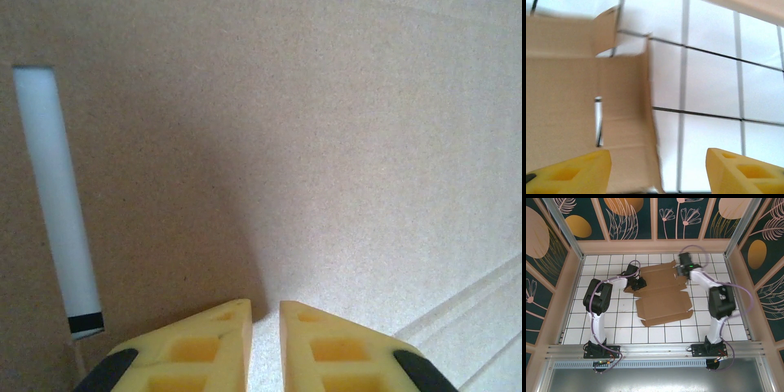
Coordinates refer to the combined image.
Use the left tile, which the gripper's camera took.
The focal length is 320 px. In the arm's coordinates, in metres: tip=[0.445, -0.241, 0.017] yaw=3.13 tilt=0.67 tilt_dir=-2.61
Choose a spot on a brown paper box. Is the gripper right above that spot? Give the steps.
Brown paper box: pixel (327, 163)
Spot straight below the gripper: (253, 308)
Gap right in the picture ~ 0.028 m
Gap up in the picture ~ 0.043 m
Picture right, in the arm's axes = (cos(yaw), sin(yaw)) = (cos(3.13), sin(3.13)) = (-1.000, 0.012)
Picture up, in the arm's axes = (-sin(yaw), cos(yaw)) = (-0.012, -1.000)
Move = gap right * picture right + gap up * picture up = 0.028 * (-1.000, 0.012) + 0.043 * (-0.012, -1.000) = (-0.029, -0.043) m
Target = tip + move = (0.445, -0.241) + (-0.029, -0.043) = (0.416, -0.284) m
Length of the move = sqrt((-0.029)**2 + (-0.043)**2) = 0.052 m
Lined up (within 0.02 m)? 0.052 >= 0.02, so no
